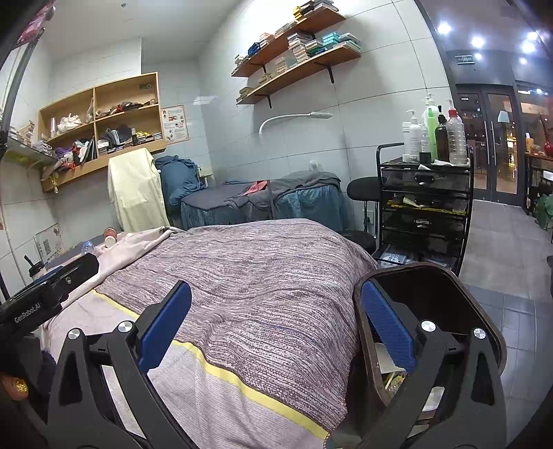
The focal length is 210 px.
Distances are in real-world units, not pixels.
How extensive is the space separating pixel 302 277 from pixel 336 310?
81mm

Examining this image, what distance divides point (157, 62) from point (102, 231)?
105.41 inches

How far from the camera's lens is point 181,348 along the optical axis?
0.201 meters

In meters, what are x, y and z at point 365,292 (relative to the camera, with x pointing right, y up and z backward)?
(0.050, -0.039, -0.109)

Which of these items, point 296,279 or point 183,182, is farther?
point 183,182

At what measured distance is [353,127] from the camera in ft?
3.866

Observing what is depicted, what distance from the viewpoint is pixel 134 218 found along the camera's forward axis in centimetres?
144.0

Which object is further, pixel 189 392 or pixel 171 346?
pixel 171 346

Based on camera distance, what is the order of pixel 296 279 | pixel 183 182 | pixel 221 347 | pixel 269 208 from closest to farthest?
1. pixel 221 347
2. pixel 296 279
3. pixel 269 208
4. pixel 183 182

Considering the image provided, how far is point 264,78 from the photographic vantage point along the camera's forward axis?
1357 millimetres

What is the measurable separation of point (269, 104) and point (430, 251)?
1691 millimetres

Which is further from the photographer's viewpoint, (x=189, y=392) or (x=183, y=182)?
(x=183, y=182)

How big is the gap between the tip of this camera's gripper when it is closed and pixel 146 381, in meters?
0.097

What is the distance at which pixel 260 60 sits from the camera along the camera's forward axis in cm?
142.2

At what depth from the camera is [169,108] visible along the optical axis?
2.538 m

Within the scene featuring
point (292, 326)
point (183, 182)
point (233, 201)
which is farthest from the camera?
point (183, 182)

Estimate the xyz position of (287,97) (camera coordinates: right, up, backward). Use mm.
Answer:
(76, 1008, -1498)

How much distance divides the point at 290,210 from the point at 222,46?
2.478m

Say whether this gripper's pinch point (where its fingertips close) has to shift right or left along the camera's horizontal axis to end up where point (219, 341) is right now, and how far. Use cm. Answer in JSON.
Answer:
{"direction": "left", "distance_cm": 6.8}

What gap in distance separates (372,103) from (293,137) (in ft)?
2.418

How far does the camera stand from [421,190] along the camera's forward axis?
22.46 inches

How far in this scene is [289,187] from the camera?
1.087 metres

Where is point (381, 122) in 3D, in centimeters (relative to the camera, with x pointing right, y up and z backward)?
(59.4, 57.5, -101.5)

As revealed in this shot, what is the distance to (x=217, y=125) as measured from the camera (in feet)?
8.484

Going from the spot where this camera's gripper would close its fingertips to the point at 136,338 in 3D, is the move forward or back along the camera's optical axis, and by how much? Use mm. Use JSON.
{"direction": "back", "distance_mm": 65}

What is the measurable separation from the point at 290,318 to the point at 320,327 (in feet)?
0.129

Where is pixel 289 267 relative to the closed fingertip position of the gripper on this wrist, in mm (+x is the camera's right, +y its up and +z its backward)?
(18, -37, -224)
